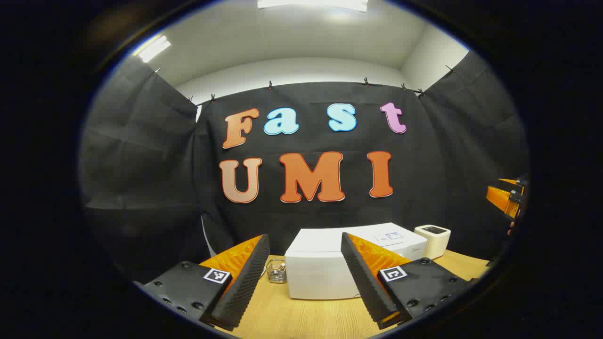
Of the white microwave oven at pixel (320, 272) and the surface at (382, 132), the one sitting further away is the surface at (382, 132).
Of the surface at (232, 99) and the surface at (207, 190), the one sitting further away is the surface at (232, 99).
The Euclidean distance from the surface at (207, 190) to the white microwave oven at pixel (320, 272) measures 95.7 cm.
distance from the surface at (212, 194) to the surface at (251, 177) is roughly 35.3 cm
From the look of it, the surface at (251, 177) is 89.6 cm from the camera.
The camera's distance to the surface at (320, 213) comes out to 81.1 cm.
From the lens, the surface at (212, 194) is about 93.3 cm away.
